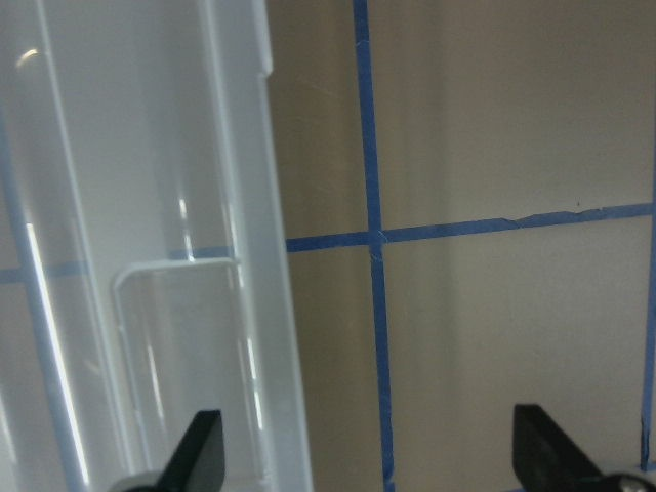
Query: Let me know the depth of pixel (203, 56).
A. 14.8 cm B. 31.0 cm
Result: B
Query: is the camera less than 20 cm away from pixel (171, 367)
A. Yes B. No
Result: B
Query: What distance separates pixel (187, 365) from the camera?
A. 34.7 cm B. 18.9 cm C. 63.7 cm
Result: A
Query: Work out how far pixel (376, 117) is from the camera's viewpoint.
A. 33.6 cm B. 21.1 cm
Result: A
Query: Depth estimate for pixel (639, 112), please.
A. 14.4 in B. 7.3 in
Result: A
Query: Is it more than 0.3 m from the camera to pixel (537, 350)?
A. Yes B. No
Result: A
